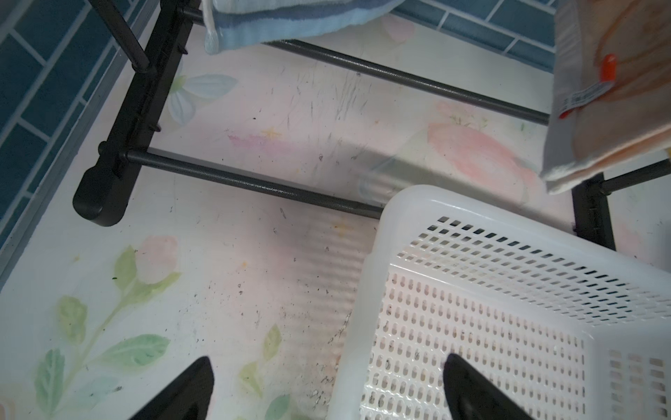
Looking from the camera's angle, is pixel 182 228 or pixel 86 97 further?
pixel 86 97

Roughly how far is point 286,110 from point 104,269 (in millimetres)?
236

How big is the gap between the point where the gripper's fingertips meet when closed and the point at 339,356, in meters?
0.149

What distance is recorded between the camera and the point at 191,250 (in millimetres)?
230

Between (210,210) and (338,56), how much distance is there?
9.55 inches

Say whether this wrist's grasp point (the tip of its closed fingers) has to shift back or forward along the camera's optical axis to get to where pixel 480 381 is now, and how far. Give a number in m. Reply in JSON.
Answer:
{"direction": "back", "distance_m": 0.023}

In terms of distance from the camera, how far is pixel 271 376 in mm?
215

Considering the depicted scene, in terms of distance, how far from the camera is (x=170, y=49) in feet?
0.866

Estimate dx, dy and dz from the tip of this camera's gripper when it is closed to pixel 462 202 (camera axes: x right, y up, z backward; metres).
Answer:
(0.098, 0.066, -0.076)

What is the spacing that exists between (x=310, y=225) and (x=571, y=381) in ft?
1.064

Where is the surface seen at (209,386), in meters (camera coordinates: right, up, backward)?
(-0.044, -0.056, -0.087)

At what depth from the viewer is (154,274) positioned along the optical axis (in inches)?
8.68

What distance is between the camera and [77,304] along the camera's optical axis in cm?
20.6

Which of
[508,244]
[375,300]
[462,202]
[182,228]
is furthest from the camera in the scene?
[182,228]

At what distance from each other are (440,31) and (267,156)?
0.340 meters

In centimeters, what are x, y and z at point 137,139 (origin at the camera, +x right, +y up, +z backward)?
(-19.1, 8.0, -23.6)

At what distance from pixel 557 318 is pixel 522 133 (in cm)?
23.4

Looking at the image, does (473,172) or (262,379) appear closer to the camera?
(262,379)

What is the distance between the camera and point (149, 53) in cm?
25.2

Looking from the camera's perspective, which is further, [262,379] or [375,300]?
[262,379]

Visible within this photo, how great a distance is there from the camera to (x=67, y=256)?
0.699ft

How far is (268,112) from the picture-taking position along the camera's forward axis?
0.277m

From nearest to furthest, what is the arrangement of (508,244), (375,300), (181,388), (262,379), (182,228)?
(181,388), (375,300), (508,244), (262,379), (182,228)

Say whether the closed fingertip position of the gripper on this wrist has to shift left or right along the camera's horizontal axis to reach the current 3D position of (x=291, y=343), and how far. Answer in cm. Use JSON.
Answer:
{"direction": "left", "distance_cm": 3.5}

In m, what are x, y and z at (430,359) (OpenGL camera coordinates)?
(0.102, -0.126, -0.235)

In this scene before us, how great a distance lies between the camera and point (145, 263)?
0.221m

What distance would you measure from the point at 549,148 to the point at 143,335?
13.00 inches
